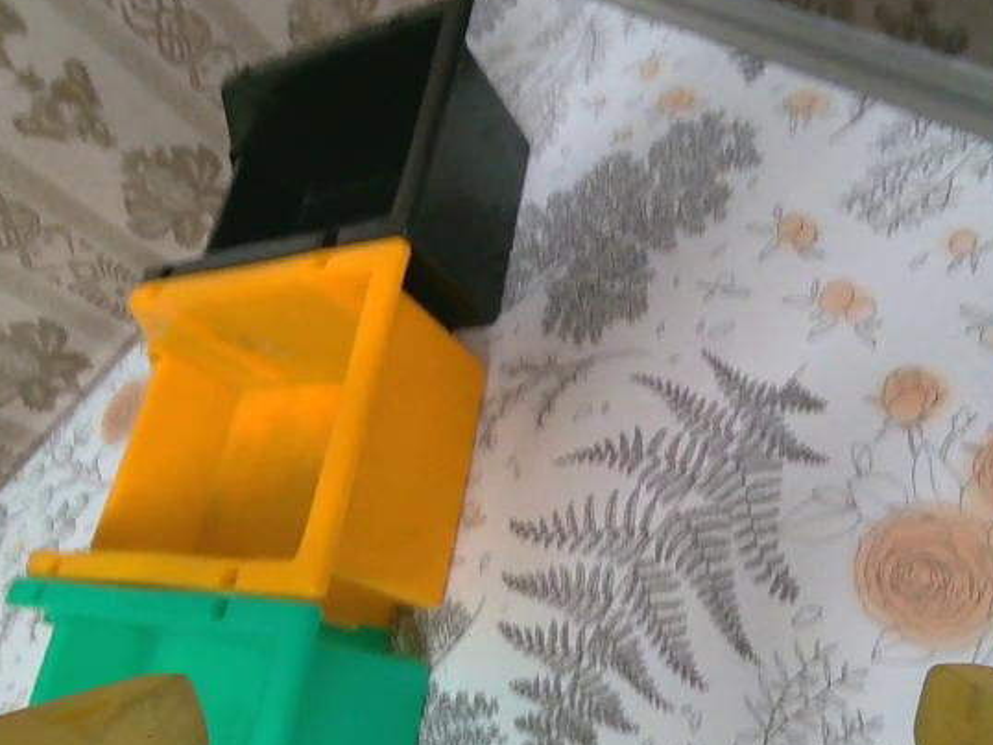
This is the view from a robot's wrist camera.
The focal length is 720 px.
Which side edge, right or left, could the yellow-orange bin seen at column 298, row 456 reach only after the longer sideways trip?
right
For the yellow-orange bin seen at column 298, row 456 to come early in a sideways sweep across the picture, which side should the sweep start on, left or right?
left
